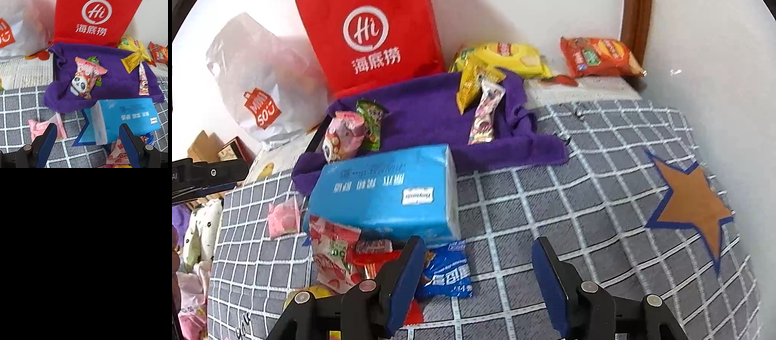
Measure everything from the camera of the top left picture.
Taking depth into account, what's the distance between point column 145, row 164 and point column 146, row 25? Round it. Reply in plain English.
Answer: Going straight from point column 145, row 164 to point column 146, row 25 covers 59 cm.
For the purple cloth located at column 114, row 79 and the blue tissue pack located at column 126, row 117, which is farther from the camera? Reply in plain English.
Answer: Between the purple cloth located at column 114, row 79 and the blue tissue pack located at column 126, row 117, the greater distance from the camera belongs to the purple cloth.
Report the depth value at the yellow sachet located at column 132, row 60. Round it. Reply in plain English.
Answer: The estimated depth of the yellow sachet located at column 132, row 60 from the camera is 36 cm.
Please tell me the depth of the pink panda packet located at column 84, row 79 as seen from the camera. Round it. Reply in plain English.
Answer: The pink panda packet located at column 84, row 79 sits 24 cm from the camera.
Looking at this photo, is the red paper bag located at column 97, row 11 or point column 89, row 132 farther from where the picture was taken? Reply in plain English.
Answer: Of the red paper bag located at column 97, row 11 and point column 89, row 132, the one with the larger depth is the red paper bag located at column 97, row 11.
